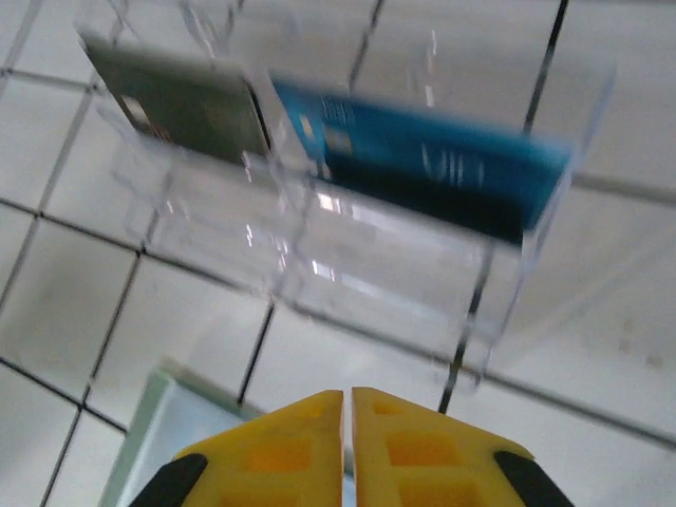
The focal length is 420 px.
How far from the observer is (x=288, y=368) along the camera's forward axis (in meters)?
0.217

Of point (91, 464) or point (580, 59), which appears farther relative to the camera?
point (91, 464)

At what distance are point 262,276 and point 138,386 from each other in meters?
0.100

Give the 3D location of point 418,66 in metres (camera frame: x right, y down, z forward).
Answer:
(0.045, -0.106, 0.228)

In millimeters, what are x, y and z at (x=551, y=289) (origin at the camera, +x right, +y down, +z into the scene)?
(96, 14, 187)

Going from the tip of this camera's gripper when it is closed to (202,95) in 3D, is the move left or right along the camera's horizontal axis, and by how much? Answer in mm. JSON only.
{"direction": "left", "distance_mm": 54}

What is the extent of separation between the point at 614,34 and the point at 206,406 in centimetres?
27.7

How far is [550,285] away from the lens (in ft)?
0.614

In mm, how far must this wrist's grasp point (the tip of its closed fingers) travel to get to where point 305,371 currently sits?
125

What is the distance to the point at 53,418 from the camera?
0.256m

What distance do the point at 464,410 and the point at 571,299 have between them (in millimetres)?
69

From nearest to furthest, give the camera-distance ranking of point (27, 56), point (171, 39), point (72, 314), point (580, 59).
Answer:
point (580, 59)
point (72, 314)
point (171, 39)
point (27, 56)

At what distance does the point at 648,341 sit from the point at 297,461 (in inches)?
6.66

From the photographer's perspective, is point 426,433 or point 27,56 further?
point 27,56

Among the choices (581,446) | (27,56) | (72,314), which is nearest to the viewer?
(581,446)

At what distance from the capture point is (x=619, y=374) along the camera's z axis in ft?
0.568

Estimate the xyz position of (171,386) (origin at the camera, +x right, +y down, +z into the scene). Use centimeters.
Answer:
(-9.3, 7.2, 23.3)

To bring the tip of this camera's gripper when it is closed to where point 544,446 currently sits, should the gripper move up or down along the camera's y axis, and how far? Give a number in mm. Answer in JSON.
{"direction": "down", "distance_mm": 46}

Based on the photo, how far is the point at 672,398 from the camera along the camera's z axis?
0.546 feet

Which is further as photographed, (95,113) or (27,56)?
(27,56)

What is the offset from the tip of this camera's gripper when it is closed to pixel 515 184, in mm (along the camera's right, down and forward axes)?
(52, -57, 34)

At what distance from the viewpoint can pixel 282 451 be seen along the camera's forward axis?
0.071 meters

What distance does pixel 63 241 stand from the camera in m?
0.283

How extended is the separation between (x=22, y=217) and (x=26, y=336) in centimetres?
8.8

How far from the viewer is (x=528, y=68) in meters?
0.210

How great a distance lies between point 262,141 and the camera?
161mm

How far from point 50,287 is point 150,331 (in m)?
0.091
